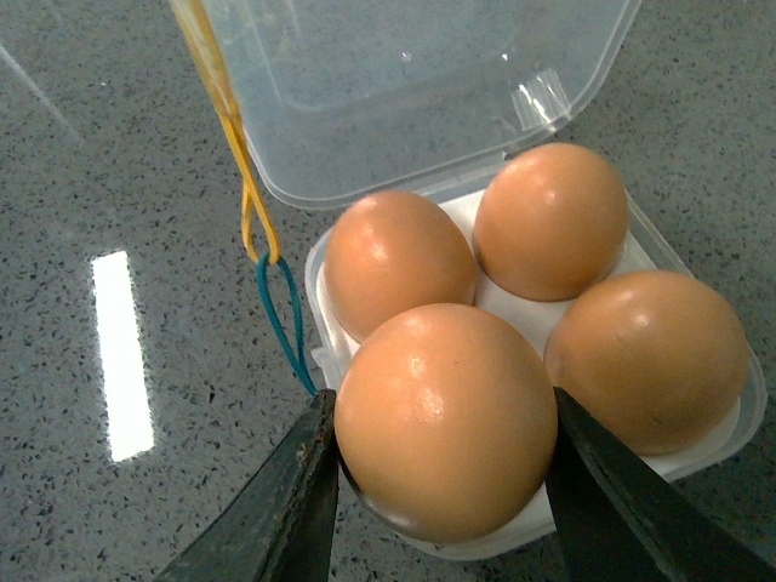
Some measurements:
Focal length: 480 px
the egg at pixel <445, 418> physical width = 39 mm
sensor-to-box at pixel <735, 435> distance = 109 mm
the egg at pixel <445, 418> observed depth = 75 mm
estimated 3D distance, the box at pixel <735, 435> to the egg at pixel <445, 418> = 79 mm
